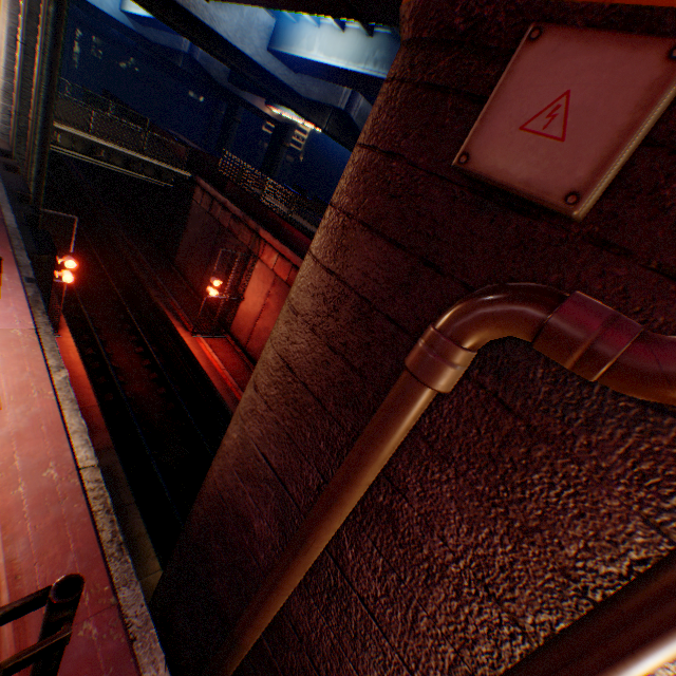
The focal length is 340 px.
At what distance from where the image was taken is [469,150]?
1554 millimetres

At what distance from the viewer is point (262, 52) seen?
17.6m

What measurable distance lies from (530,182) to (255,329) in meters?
17.1

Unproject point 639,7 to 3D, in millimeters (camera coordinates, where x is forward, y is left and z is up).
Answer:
(1270, -1133, 1240)

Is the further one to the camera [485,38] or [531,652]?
[485,38]

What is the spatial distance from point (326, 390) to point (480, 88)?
6.29 feet

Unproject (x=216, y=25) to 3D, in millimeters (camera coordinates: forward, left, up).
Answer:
(15812, 5707, 14602)

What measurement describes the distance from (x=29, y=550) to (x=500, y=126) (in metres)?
3.52

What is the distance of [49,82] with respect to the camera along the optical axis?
1409 centimetres

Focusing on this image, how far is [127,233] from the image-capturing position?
2458 cm

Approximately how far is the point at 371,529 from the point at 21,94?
20.3 meters

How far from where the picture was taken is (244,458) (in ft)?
9.77

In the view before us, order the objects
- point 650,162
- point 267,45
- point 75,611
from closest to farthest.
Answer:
point 75,611, point 650,162, point 267,45

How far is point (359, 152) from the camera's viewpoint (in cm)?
222

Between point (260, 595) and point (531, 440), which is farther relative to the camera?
point (260, 595)

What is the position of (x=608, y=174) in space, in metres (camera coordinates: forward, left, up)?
(1.27, -1.02, 0.61)

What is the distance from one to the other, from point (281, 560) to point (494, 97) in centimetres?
278

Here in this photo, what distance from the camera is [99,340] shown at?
50.6 feet

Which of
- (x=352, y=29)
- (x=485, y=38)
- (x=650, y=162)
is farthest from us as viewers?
(x=352, y=29)

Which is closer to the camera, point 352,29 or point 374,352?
point 374,352

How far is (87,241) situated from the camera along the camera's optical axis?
2319cm

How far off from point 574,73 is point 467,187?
21.9 inches

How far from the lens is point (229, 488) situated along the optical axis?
3127 mm
